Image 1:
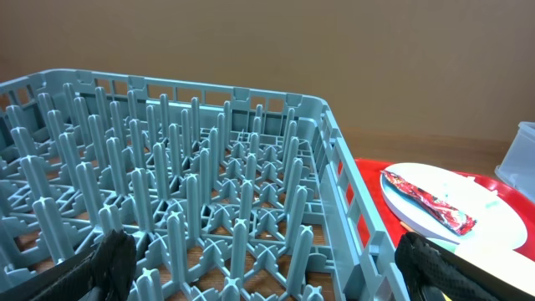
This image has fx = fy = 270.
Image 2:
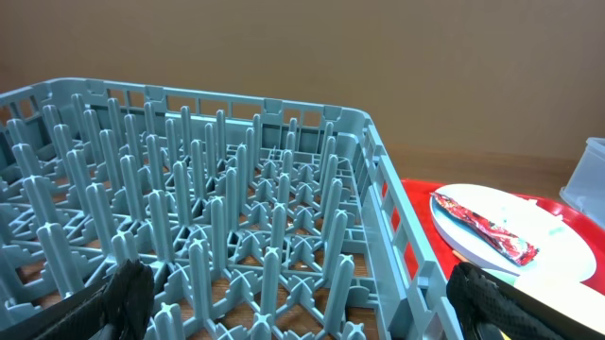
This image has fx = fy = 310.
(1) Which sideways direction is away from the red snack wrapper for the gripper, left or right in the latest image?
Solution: Left.
